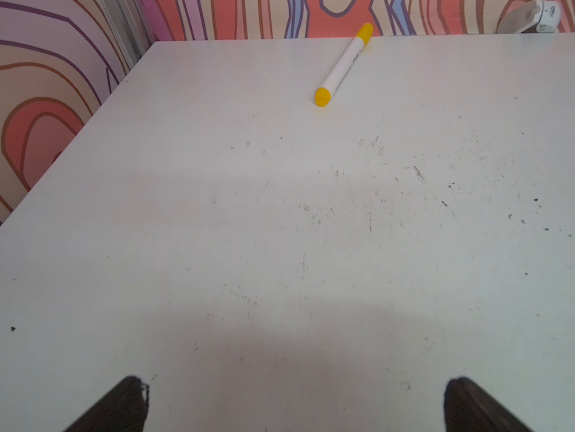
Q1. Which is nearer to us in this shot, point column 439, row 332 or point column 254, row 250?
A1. Point column 439, row 332.

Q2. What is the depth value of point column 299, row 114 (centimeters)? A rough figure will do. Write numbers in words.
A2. Twenty-nine centimetres.

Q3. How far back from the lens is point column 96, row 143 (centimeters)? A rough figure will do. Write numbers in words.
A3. Twenty-nine centimetres.

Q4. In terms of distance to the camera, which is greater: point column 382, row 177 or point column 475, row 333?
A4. Point column 382, row 177.

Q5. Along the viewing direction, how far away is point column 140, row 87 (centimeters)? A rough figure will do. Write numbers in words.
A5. Thirty-five centimetres.

